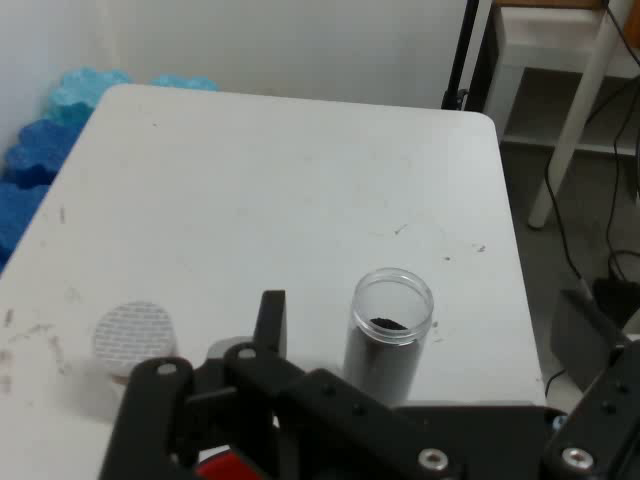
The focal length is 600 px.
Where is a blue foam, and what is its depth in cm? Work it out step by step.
Pixel: (34, 162)
Edge pixels: (19, 185), (54, 123)
Size in pixels = sqrt((54 - 19)**2 + (185 - 123)**2) = 71 px
True size ~ 12.3 cm
Distance = focal length * true size / size in pixels = 600 * 12.3 / 71 = 103.9 cm
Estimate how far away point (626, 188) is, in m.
1.610
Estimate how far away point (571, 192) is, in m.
1.593
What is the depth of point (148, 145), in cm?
84.4
